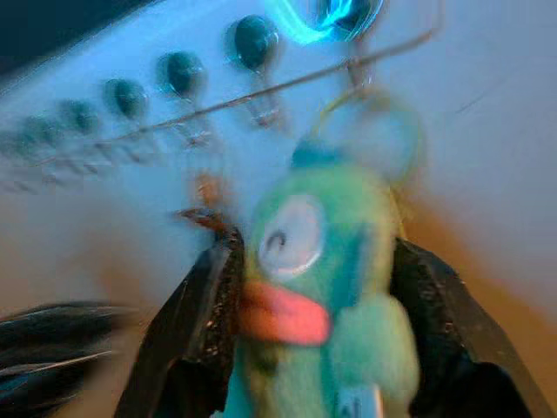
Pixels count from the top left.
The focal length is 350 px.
How far off is the spot at pixel (x=4, y=180) from the plush near (x=322, y=260)? Measure in centimetres.
Answer:
About 30.6 cm.
Can you measure the spot at pixel (x=412, y=359) to the spot at pixel (x=436, y=314)? Measure in centimetres.
Answer:
About 1.0 cm.
Estimate depth: the plush near (x=322, y=260). Measure in centimetres.
Answer:
About 9.1 cm.
Let me know the depth of the spot at pixel (x=4, y=180). Measure in centimetres.
Answer:
About 28.5 cm.
For the log: distance between the spot at pixel (x=238, y=44) and the spot at pixel (x=381, y=50)? Measure in centimetres.
Answer:
About 6.1 cm.
Give the depth of the spot at pixel (x=436, y=314) relative to the camera. Measure in centimetres.
Answer:
About 7.2 cm.
the depth at the spot at pixel (x=381, y=50)? Measure in centimetres.
Answer:
About 12.2 cm.
Determine whether the spot at pixel (x=326, y=244) is located at a distance greater than 20 cm from the camera. True or false?
Answer:
False.
